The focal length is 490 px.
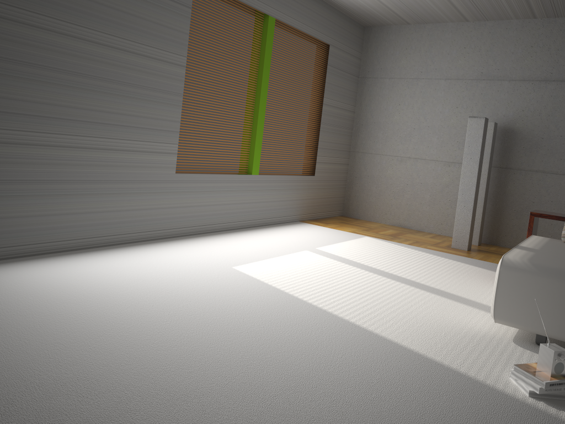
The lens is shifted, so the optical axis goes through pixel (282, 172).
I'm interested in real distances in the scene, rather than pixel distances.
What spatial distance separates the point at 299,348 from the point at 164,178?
8.77 feet

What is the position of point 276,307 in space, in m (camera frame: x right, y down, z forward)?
(-0.04, 0.89, 3.23)

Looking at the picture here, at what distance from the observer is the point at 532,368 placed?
8.05 ft

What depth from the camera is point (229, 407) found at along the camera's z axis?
196cm

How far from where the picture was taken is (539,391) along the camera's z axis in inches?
91.3

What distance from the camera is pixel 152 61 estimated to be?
14.8 feet

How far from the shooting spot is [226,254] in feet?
14.9

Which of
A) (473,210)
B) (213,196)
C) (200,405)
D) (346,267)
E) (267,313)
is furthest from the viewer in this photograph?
(473,210)

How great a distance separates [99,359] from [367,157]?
6.22 meters

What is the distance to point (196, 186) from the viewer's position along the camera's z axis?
519 cm

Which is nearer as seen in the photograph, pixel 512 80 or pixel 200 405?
pixel 200 405

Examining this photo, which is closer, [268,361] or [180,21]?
[268,361]

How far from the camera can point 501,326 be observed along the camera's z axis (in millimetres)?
3354

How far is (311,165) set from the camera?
23.9 ft

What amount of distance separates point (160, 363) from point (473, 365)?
5.43ft

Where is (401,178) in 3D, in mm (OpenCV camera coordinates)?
(1865, 88, 7614)

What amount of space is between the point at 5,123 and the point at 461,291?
3.82m

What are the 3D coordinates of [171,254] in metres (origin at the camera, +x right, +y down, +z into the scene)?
(-0.98, 0.72, 4.31)

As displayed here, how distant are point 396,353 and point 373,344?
0.15 m

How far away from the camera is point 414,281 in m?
4.33

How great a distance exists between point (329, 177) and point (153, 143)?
142 inches

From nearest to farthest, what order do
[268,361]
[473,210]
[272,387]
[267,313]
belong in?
[272,387]
[268,361]
[267,313]
[473,210]
